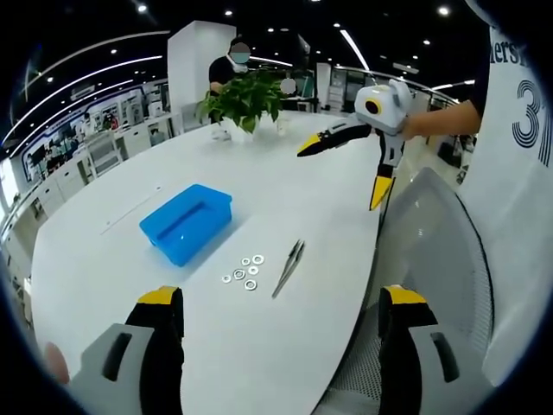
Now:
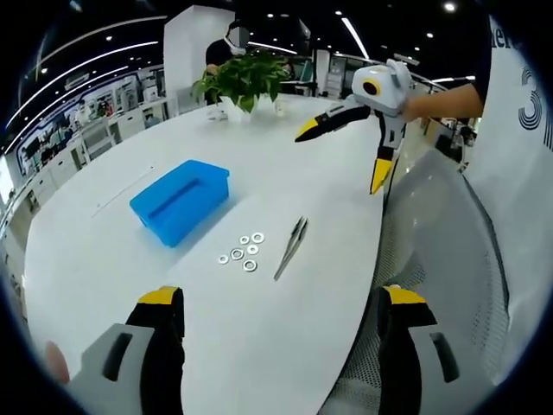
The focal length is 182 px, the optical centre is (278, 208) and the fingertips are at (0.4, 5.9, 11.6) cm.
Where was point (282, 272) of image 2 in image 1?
[279, 291]
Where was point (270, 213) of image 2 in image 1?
[269, 236]
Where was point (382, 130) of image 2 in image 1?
[382, 148]
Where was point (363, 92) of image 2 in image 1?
[365, 110]
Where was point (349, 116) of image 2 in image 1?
[351, 134]
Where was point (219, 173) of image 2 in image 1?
[223, 198]
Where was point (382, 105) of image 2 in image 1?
[383, 124]
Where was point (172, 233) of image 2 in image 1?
[180, 253]
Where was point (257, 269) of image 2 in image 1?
[256, 288]
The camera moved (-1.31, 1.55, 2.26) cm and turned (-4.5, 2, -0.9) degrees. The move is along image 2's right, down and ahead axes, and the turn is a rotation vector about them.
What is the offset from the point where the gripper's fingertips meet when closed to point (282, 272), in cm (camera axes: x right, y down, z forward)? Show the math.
Match in image 1: (279, 291)
Lens distortion: small
Without the rotation = (279, 291) rotated by (4.5, -2, 0.9) degrees = (272, 274)
Parallax in x = 272 - 282 = -10 px
Pixels from centre = 272 - 278 = -6 px
Depth = (focal length · move right - pixels from centre · move ahead) / parallax = (182 · (-1.31) - (-6) · 2.26) / (-10) = (-238.42 - (-13.56)) / (-10) = -224.86 / (-10) = 22.5 cm
Right of the camera ≈ 0.4 cm
Down from the camera ≈ 8.3 cm
Offset = (right, down, depth) - fingertips = (0.4, 8.3, 22.5) - (0.4, 5.9, 11.6) = (0.0, 2.4, 10.9) cm
If I closed now, would that point be between the fingertips? no
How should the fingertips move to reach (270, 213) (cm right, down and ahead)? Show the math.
Match in image 1: (269, 236)
Lens distortion: small
Without the rotation = (269, 236) rotated by (4.5, -2, 0.9) degrees = (262, 221)
Parallax in x = 262 - 270 = -8 px, too small to triangulate
Depth ≈ 31.5 cm
Right of the camera = (x - centre x) · depth / focal length = (270 - 278) · 31.5 / 182 = -1.4 cm
Down from the camera = (y - centre y) · depth / focal length = (213 - 208) · 31.5 / 182 = 0.9 cm
Offset = (right, down, depth) - fingertips = (-1.4, 0.9, 31.5) - (0.4, 5.9, 11.6) = (-1.8, -5.0, 19.9) cm
If I closed now, would that point be between the fingertips? no
